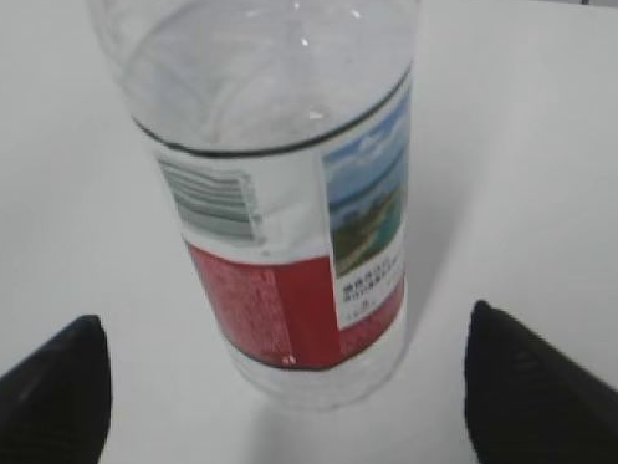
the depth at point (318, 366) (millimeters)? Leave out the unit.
176

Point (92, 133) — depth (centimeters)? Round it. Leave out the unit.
31

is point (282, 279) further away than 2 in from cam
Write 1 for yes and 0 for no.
1

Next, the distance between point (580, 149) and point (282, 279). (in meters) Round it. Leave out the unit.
0.18

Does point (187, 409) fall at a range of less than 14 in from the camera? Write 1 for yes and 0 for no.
1

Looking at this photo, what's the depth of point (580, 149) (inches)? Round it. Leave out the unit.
10

